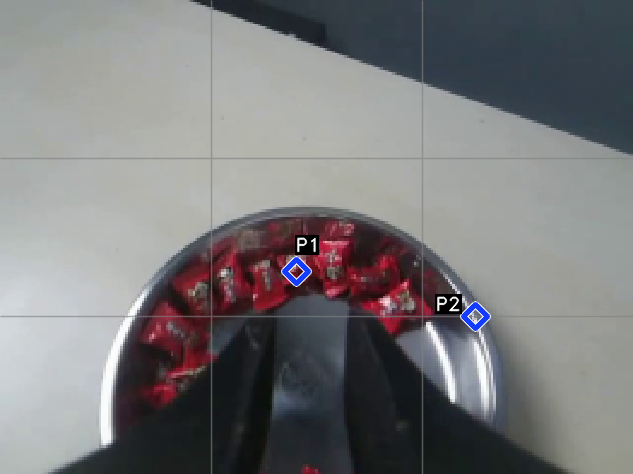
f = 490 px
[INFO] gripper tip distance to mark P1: 23 cm
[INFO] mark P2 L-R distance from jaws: right 10 cm
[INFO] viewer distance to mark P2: 31 cm
